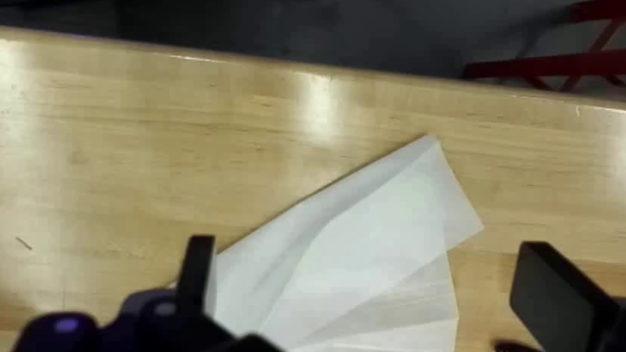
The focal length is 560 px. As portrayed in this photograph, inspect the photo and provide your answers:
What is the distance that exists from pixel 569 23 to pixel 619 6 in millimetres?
193

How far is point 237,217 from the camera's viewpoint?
0.337m

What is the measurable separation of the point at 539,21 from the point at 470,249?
1091 mm

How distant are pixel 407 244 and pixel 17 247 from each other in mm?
238

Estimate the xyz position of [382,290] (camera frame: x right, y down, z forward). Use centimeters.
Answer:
(4.4, 7.2, 35.3)

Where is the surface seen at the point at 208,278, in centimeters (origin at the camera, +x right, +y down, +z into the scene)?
(-2.5, 2.5, 13.2)

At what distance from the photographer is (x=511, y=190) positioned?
35.8 centimetres

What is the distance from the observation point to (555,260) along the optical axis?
0.486 feet

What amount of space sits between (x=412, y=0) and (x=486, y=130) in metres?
0.974

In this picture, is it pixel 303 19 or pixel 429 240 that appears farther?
pixel 303 19

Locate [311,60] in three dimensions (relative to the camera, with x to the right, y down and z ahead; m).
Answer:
(-0.005, -0.253, 1.239)

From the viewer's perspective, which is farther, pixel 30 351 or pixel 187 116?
pixel 187 116

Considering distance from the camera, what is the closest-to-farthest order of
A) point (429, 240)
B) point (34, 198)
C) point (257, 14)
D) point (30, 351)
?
point (30, 351) → point (34, 198) → point (429, 240) → point (257, 14)

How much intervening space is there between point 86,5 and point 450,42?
790mm

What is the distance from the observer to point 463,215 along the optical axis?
355 millimetres

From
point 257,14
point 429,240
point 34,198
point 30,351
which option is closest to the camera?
point 30,351

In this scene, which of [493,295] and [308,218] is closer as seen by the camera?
[308,218]

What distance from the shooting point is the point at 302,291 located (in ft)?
1.134

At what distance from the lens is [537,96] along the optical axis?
353 millimetres

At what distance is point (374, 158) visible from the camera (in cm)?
34.4

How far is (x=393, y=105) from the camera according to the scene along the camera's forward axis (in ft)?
1.120

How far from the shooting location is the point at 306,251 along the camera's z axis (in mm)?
343

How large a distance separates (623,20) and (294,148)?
1.117 metres
